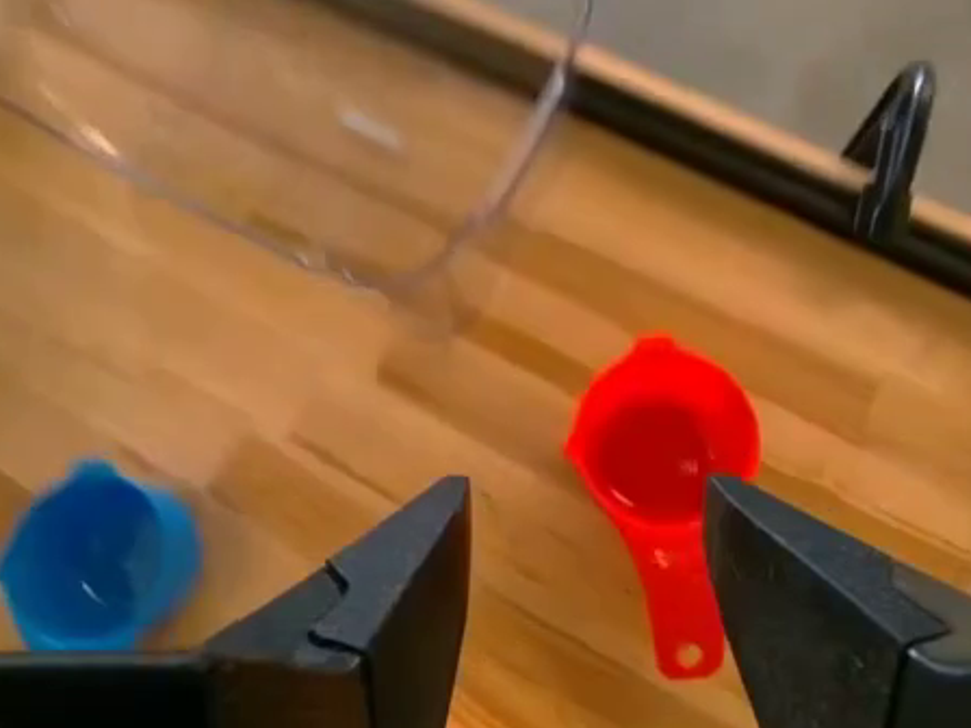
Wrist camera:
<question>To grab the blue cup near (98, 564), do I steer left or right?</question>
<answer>Left</answer>
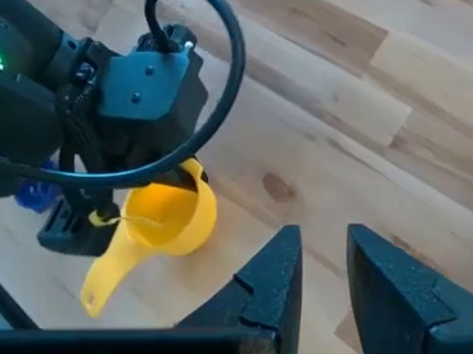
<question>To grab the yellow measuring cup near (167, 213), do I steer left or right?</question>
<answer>Left</answer>
